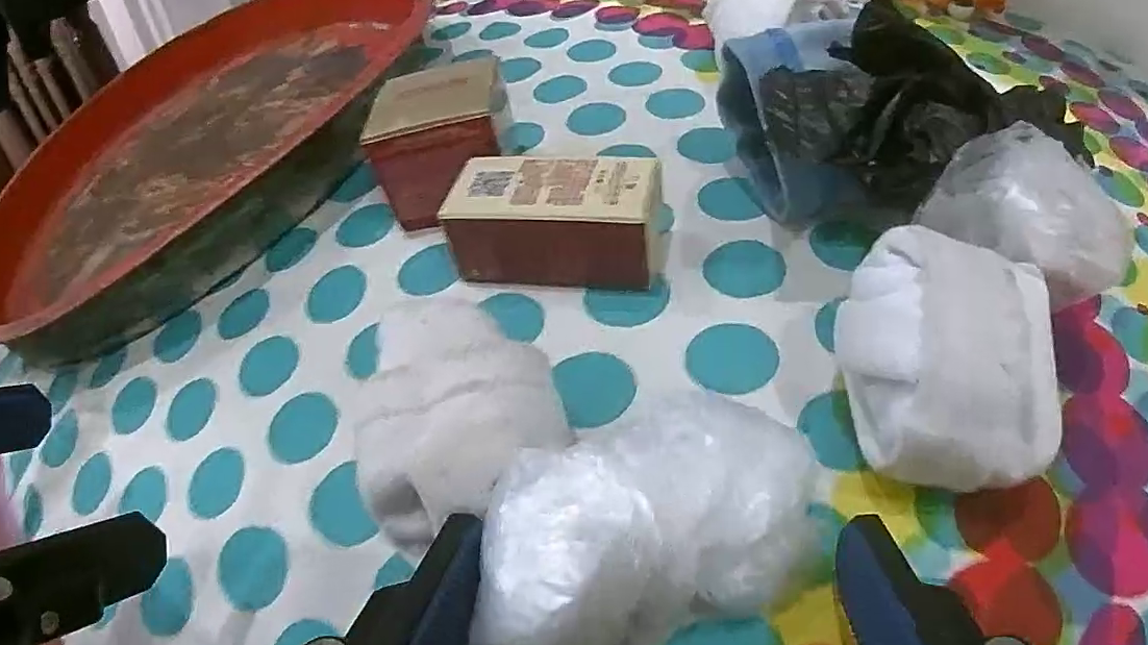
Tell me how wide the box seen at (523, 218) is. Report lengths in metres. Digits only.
0.038
